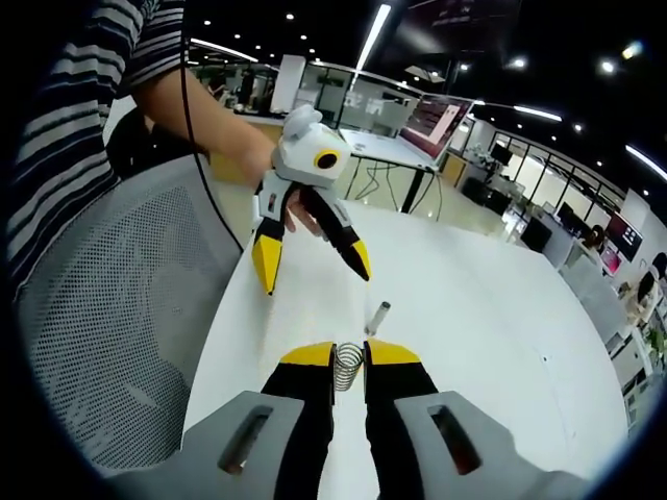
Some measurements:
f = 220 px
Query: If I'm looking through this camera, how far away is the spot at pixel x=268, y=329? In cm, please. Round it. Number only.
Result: 25
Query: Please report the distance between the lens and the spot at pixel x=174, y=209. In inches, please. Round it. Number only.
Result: 8
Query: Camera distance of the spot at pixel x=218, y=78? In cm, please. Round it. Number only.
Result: 334
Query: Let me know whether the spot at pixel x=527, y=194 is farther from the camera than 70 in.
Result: Yes
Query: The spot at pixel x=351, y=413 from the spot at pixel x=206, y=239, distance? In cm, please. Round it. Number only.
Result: 28
